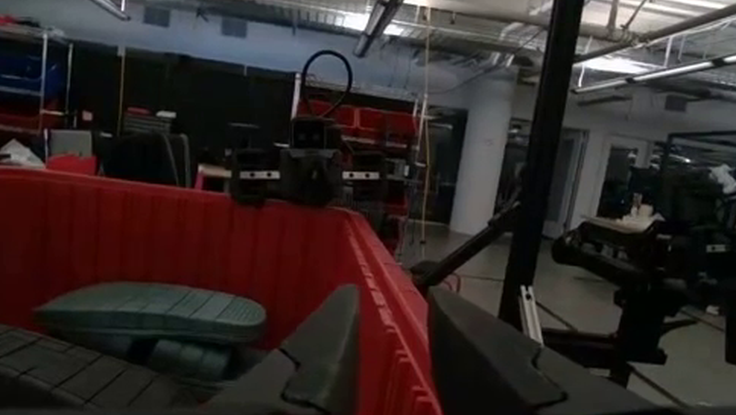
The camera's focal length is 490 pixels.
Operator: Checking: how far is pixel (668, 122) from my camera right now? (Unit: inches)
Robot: 241.4 in
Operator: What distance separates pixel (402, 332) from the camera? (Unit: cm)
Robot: 21.6 cm
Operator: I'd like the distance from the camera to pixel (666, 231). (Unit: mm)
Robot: 858 mm
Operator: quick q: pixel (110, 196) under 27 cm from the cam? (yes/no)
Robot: no
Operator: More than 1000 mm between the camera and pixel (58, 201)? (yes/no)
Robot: no
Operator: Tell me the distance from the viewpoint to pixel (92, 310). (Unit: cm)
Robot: 48.8 cm
